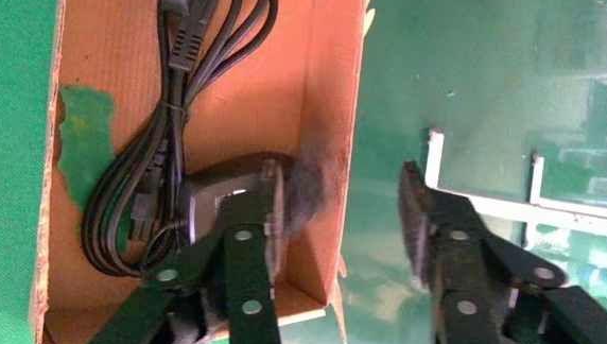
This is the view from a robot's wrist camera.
Q: How far is point (438, 68) from where the picture was taken? Use a full sentence.
A: Point (438, 68) lies at roughly 1540 millimeters from the camera.
Q: Point (299, 65) further away than the box at (113, 23)? Yes or no?
A: Yes.
Q: Identify whichever of point (559, 178) and point (22, 82) lies farther from the camera. Use a full sentence.
A: Of point (559, 178) and point (22, 82), the camera is farther from point (559, 178).
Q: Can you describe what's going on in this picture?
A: A black gripper with two jaws reaches in from the bottom of the view, over an open cardboard box holding a bundled black cable and a dark object with a pale label. The box sits on a green surface, and to the right is a glossy green area with a white bracket-like shape and bright reflections.
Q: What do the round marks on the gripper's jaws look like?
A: Small grey, screw-like discs.
Q: Give me the range from the camera to point (302, 116). Use a full sentence.
A: Seen from the camera, point (302, 116) lies at a depth of 357 millimeters.
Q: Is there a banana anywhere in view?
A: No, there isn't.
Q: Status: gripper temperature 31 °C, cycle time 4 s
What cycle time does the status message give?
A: 4 s
